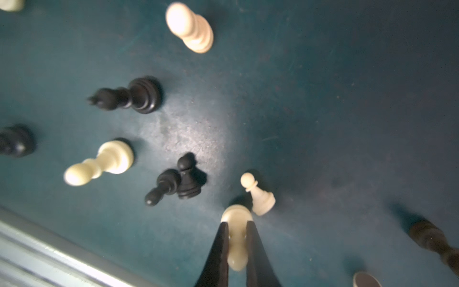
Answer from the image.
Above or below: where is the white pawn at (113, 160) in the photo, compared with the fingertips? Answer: above
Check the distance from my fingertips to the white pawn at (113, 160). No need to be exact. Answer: 0.09 meters
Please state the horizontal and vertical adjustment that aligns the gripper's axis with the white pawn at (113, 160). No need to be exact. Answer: left: 0.08 meters, up: 0.03 meters
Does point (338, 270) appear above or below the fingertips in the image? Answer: below
